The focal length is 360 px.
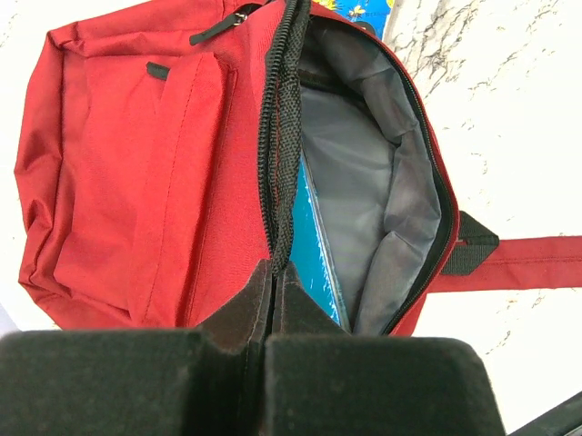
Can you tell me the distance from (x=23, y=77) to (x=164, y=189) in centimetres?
30.5

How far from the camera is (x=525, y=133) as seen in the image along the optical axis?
295 millimetres

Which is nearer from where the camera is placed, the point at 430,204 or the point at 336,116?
the point at 430,204

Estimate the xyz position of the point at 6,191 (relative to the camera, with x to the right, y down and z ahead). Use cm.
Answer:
(-35.8, -3.9, 44.0)

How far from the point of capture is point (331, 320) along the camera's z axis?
85 millimetres

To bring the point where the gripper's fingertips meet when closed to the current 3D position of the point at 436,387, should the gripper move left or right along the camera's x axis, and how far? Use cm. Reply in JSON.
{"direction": "right", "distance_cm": 1.9}

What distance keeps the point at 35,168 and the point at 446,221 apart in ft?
1.28

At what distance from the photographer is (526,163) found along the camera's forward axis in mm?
296

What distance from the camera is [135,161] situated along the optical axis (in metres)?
0.32

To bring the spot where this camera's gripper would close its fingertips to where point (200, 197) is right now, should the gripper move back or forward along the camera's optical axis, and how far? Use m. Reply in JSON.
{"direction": "forward", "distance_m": 0.117}

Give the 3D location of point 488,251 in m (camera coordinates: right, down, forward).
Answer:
(0.163, 0.024, 0.295)

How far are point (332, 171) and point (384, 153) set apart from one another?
0.151ft

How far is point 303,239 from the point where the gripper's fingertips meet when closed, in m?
0.14

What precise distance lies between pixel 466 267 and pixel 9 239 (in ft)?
1.72

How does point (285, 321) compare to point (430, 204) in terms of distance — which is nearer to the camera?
point (285, 321)

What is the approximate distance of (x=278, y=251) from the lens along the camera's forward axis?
0.425 ft

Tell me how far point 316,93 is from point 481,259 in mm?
199

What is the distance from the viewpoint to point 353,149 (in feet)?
1.01

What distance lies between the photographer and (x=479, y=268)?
1.002 ft

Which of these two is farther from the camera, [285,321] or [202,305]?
[202,305]

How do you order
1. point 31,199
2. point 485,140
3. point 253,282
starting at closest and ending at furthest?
1. point 253,282
2. point 485,140
3. point 31,199

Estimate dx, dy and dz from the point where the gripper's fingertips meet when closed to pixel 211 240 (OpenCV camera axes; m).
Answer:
(-0.057, -0.005, 0.126)

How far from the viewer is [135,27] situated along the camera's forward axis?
32.7 centimetres

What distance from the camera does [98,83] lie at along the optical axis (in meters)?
0.34

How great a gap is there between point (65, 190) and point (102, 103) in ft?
0.32

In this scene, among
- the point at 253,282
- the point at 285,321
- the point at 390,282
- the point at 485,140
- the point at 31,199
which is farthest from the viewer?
the point at 31,199

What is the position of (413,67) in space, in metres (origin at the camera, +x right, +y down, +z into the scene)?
(0.106, -0.138, 0.314)
